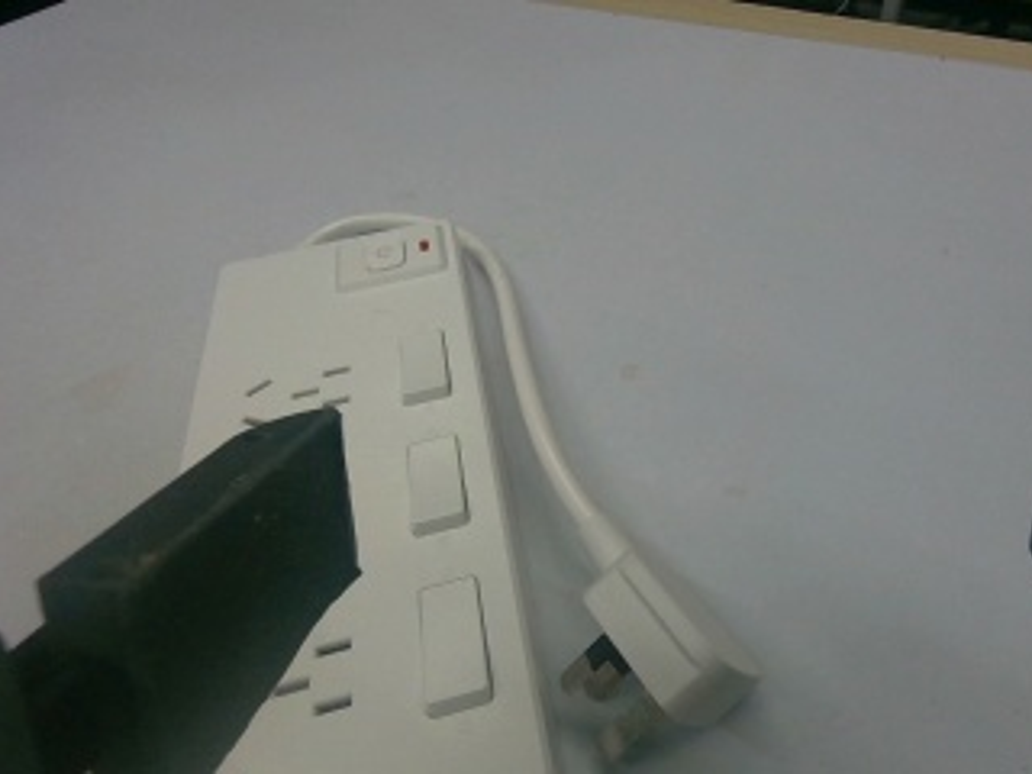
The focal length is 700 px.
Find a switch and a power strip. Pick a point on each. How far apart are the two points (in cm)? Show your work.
Switch: pixel (456, 685), depth ≈ 14.5 cm
Power strip: pixel (343, 324), depth ≈ 22.8 cm
Offset across the image ≈ 10.0 cm
Depth offset = 22.8 - 14.5 = 8.3 cm
Distance = sqrt(offset across the image^2 + depth offset^2) = sqrt(10.0^2 + 8.3^2) = 13.0 cm
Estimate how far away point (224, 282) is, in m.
0.248
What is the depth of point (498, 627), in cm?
15.5
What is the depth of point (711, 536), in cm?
19.6
